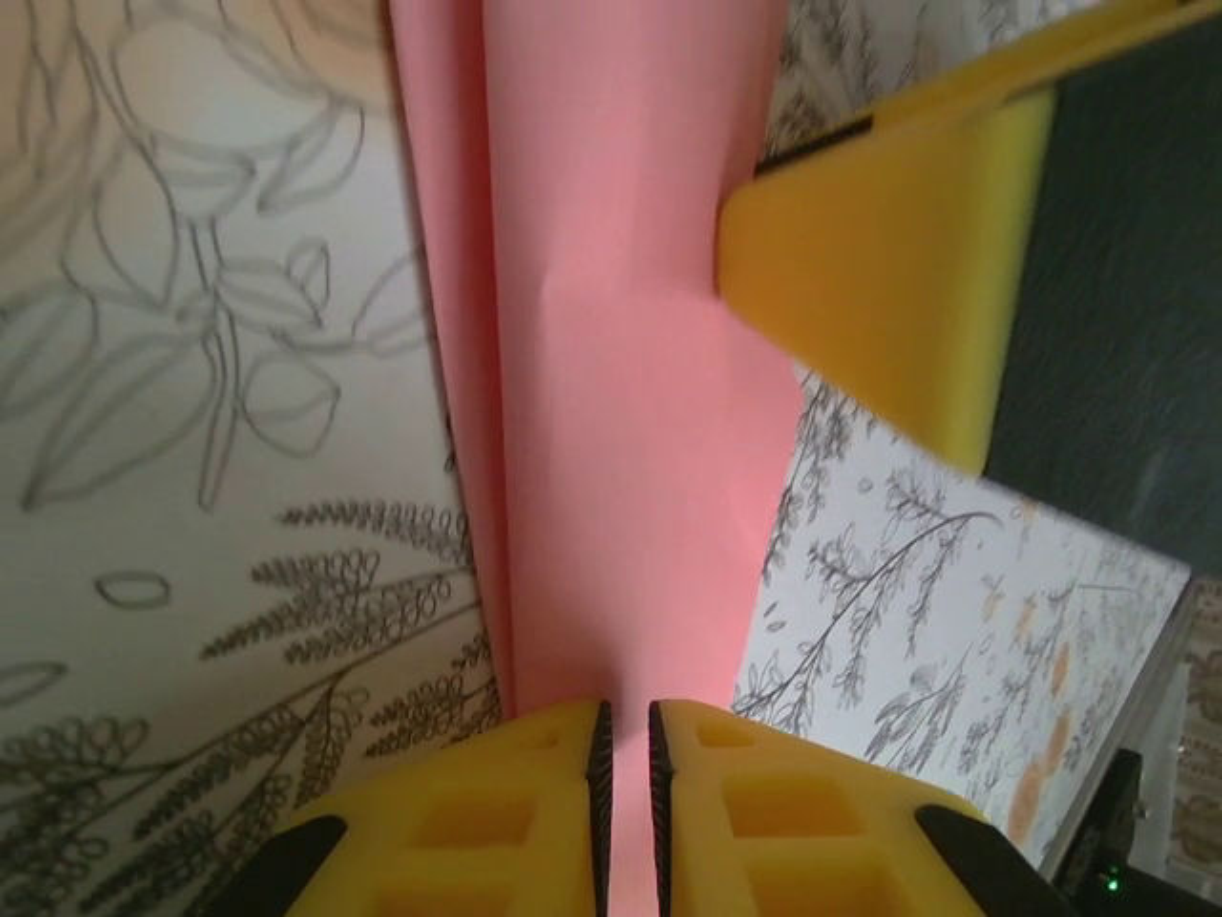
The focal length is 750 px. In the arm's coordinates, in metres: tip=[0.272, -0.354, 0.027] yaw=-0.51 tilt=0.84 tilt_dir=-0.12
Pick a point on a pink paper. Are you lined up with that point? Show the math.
Pink paper: pixel (621, 507)
Where the gripper would land if lowered straight down: (582, 707)
Offset right in the image ≈ 0.006 m
Offset up in the image ≈ 0.026 m
Image right, in the arm's axes = (cos(yaw), sin(yaw)) = (cos(-0.51), sin(-0.51)) = (0.873, -0.488)
Image up, in the arm's axes = (-sin(yaw), cos(yaw)) = (0.488, 0.873)
Move = offset right × image right + offset up × image up = 0.006 × (0.873, -0.488) + 0.026 × (0.488, 0.873) = (0.018, 0.020) m
New position = tip + move = (0.272, -0.354) + (0.018, 0.020) = (0.290, -0.334) m
Length of the move = √(0.018² + 0.020²) = 0.027 m
Lined up (within 0.02 m)? 0.027 ≥ 0.02, so no
